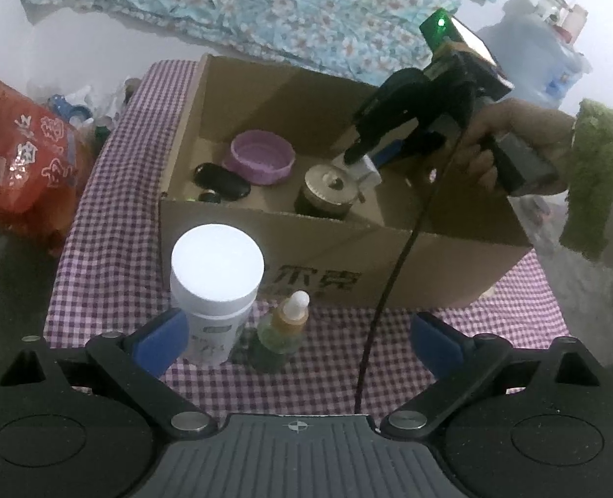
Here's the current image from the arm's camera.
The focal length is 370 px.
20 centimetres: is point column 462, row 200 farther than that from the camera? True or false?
True.

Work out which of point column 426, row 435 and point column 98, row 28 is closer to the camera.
Point column 426, row 435.

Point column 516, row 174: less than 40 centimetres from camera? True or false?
True.

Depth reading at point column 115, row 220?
Roughly 30.7 centimetres.

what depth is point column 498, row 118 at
Roughly 24.5 centimetres.

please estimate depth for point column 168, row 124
Roughly 40.9 centimetres.

